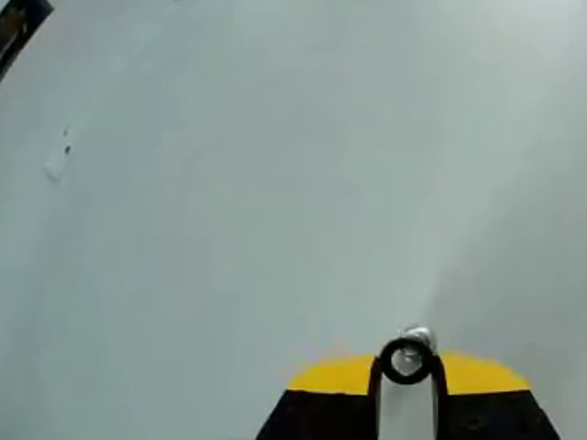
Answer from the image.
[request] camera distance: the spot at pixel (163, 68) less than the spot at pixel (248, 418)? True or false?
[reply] False
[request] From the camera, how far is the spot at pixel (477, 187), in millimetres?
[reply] 198 mm
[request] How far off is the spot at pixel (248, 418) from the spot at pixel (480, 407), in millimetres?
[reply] 171 mm
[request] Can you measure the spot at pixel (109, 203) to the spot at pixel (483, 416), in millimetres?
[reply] 320 mm
